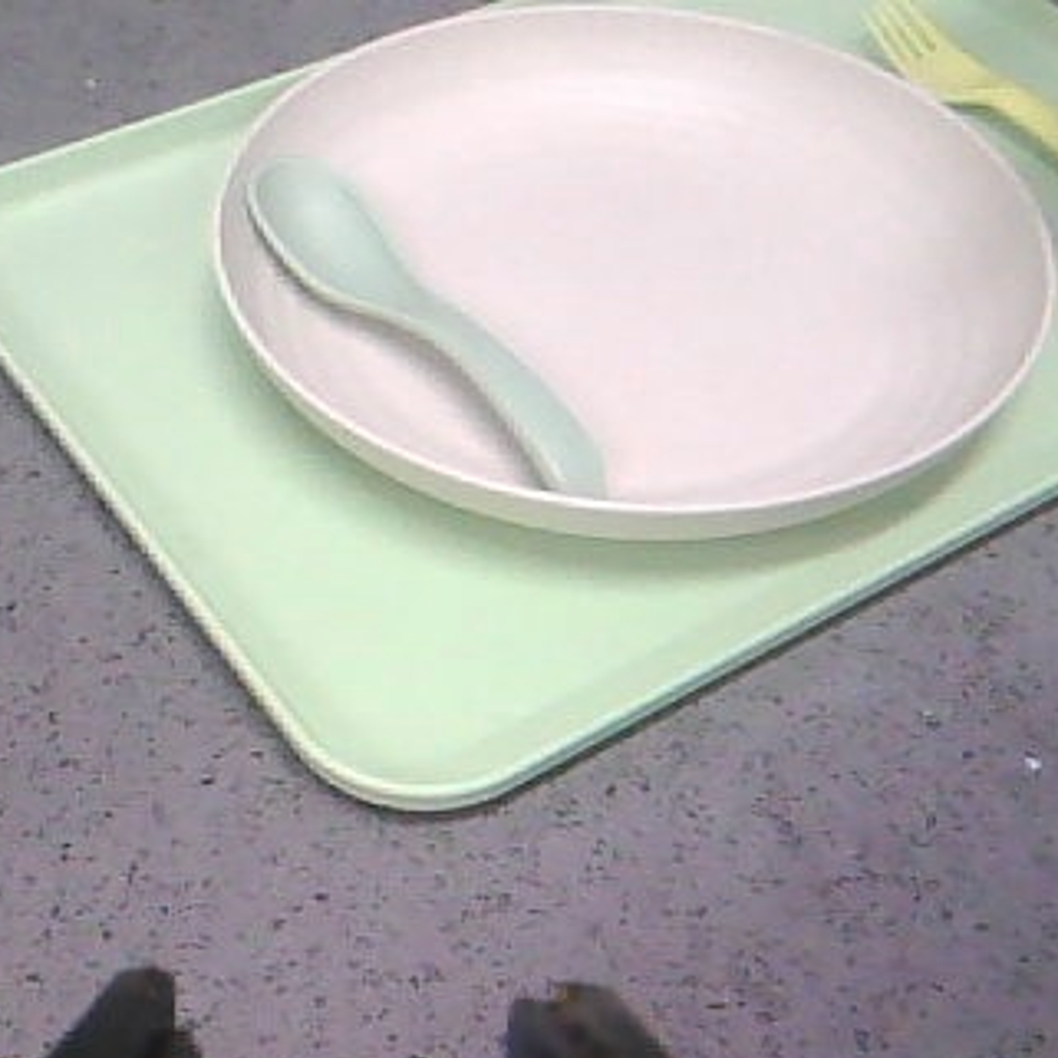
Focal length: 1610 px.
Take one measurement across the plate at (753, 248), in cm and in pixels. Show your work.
True size ≈ 21.8 cm
Edge pixels: (217, 238), (1051, 307)
Size in pixels = √((1051 − 217)² + (307 − 238)²) = 837 px
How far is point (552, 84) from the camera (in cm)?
51.1
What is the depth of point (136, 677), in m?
0.376
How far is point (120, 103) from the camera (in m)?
0.532
